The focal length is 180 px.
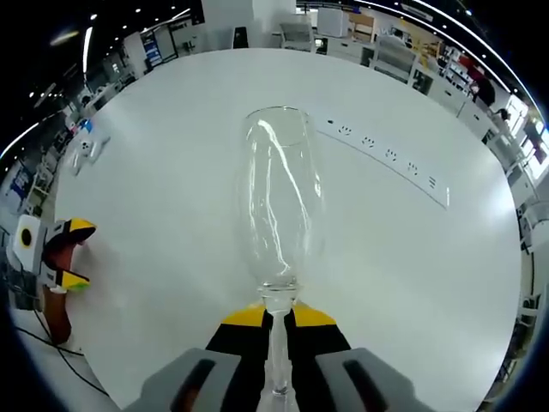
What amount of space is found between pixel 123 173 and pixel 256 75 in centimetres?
43.1

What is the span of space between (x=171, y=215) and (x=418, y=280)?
0.322 meters

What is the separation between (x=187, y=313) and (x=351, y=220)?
0.212 meters

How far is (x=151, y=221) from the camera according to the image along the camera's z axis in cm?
21.0

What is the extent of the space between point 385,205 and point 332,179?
3.08 inches

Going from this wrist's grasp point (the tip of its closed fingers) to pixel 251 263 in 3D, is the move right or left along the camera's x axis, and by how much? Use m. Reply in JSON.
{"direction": "left", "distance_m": 0.035}

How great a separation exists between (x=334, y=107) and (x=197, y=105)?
308 millimetres

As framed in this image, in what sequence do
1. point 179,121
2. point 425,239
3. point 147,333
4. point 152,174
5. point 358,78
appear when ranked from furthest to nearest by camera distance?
1. point 358,78
2. point 179,121
3. point 152,174
4. point 425,239
5. point 147,333

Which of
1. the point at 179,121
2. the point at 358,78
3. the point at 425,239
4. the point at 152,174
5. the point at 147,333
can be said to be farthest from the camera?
the point at 358,78

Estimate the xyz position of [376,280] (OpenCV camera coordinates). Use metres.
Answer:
(0.107, 0.066, 0.166)

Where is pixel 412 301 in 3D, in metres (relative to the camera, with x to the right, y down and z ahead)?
(0.156, 0.095, 0.149)

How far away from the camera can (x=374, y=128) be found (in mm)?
272

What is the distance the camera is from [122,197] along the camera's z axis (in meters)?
0.234

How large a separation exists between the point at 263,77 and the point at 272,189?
405mm

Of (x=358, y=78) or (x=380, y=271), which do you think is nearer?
(x=380, y=271)

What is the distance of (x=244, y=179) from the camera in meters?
0.210

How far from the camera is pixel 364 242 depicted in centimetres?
18.5

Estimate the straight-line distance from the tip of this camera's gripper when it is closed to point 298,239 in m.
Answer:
0.057

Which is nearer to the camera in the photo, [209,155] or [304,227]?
[304,227]

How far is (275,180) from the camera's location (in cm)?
19.7

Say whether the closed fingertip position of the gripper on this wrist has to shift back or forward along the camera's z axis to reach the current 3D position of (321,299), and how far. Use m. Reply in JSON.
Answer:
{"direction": "forward", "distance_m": 0.035}

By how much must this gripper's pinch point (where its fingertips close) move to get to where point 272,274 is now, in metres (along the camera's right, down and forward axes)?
(-0.015, -0.005, 0.031)

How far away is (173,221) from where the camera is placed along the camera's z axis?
20.8 cm

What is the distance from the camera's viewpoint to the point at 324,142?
0.254 metres

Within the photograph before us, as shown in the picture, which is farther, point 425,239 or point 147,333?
point 425,239

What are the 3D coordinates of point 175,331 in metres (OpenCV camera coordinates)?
(-0.112, 0.125, 0.150)

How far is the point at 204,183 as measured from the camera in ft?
0.756
